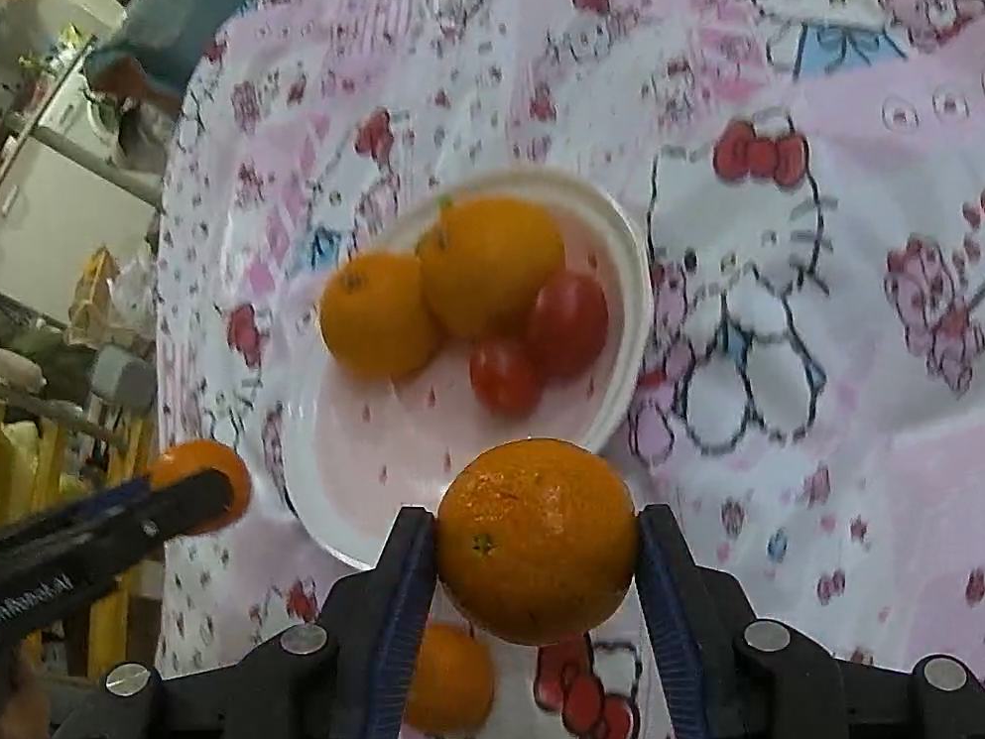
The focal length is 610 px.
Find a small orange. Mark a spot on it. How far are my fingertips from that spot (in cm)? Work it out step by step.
Where the fingertips would meet: pixel (540, 538), depth ≈ 12.9 cm
Small orange: pixel (374, 319), depth ≈ 26.6 cm
Forward = object depth - fingertip depth = 26.6 - 12.9 = 13.7 cm
Right of the fingertips ≈ -7.3 cm
Down from the fingertips ≈ -5.9 cm
Straight-line distance = sqrt(forward^2 + right^2 + down^2) = sqrt(13.7^2 + (-7.3)^2 + (-5.9)^2) = 16.6 cm
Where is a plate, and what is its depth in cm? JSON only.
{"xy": [369, 449], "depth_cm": 29.0}
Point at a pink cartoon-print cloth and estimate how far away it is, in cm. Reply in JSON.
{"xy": [947, 42], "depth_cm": 17.7}
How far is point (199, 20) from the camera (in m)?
0.483
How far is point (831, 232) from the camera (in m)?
0.189
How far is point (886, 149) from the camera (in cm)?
18.5
